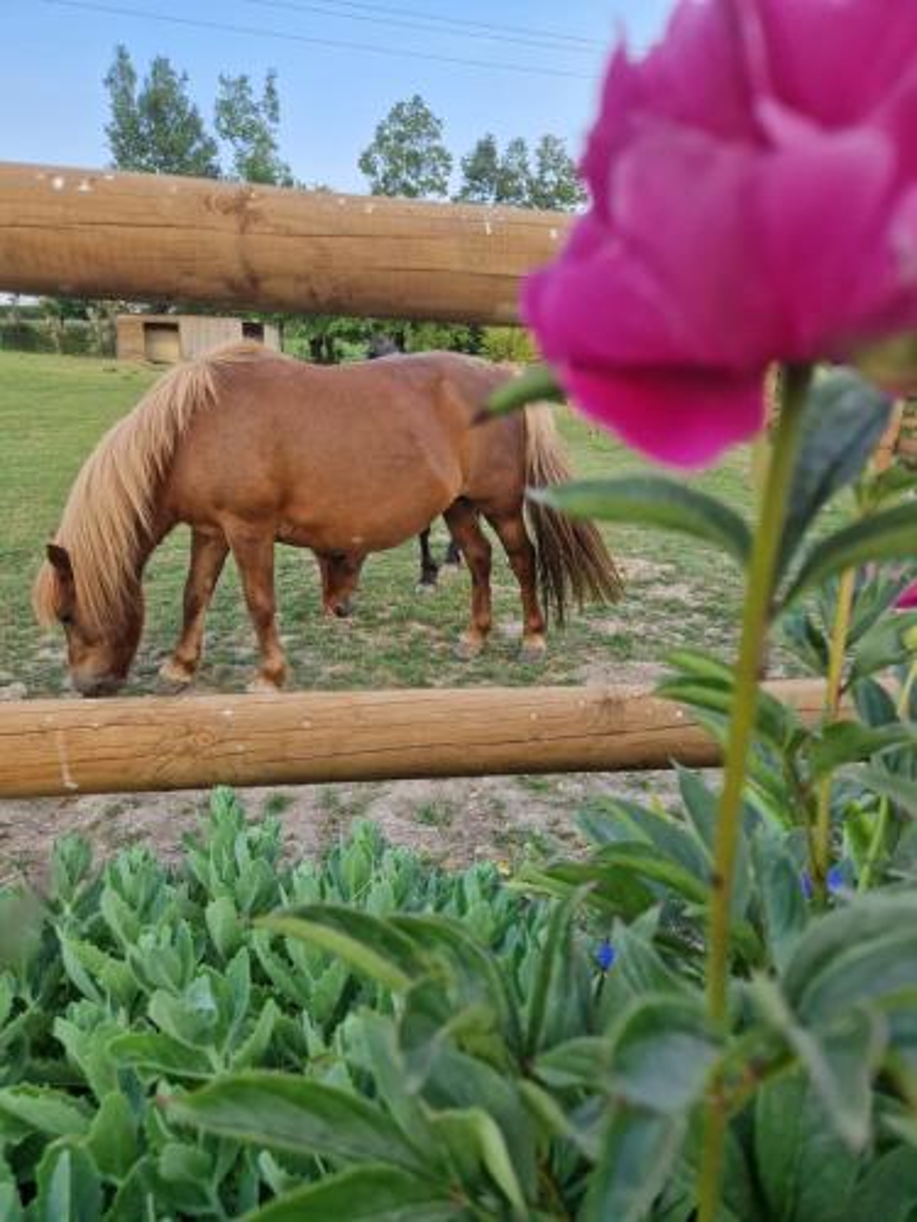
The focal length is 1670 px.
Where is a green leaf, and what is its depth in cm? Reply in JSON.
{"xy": [297, 1118], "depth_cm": 70.4}
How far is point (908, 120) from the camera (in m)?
0.613
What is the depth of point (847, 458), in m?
0.657
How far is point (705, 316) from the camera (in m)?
0.613
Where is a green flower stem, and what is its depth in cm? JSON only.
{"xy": [830, 717], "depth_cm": 76.7}
